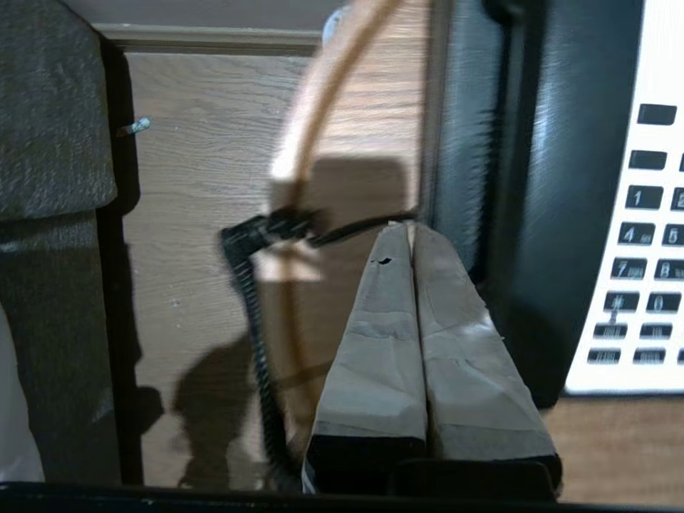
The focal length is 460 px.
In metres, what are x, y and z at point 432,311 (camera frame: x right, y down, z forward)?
(0.020, 0.012, 0.101)

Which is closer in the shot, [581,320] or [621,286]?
[581,320]

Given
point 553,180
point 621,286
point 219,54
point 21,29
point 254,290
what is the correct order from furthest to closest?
point 219,54 → point 21,29 → point 254,290 → point 621,286 → point 553,180

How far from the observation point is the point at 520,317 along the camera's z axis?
5.98 inches

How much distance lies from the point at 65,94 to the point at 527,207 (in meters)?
0.595

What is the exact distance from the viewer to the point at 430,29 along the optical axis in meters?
0.209

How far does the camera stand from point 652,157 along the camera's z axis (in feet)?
0.568

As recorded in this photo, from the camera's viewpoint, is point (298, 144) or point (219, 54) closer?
point (298, 144)

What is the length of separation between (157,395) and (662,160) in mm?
871

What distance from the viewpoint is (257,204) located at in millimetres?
825

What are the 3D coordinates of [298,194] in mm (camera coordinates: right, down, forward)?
(-20, -29, 215)

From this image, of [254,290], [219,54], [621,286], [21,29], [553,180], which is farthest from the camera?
[219,54]

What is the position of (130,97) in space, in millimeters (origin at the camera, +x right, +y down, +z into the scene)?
(-361, -272, 797)

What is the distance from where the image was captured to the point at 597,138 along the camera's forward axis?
0.441ft

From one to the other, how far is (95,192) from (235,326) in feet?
1.091

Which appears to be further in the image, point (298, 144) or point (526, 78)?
point (298, 144)

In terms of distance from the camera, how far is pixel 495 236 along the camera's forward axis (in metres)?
0.154

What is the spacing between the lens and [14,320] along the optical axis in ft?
1.630

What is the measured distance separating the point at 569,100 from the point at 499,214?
0.040 metres

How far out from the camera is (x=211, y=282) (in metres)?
0.835

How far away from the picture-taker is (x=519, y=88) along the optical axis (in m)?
0.141

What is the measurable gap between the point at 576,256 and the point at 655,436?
17.5 cm

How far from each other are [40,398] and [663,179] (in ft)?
2.059
